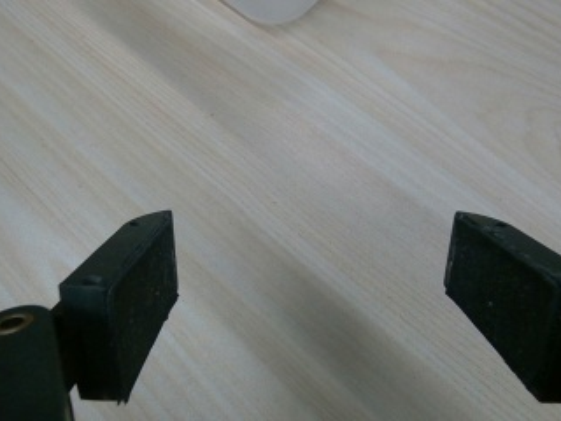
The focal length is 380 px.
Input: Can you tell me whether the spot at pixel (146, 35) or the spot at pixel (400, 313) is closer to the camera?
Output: the spot at pixel (400, 313)
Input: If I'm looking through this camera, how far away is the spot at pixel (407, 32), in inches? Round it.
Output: approx. 8 inches
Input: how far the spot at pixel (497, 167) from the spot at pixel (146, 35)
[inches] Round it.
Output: approx. 7 inches
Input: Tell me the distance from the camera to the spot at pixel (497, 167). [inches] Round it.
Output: approx. 7 inches
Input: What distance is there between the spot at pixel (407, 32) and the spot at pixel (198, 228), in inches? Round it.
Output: approx. 6 inches
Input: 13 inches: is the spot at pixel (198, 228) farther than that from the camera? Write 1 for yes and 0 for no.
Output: 0
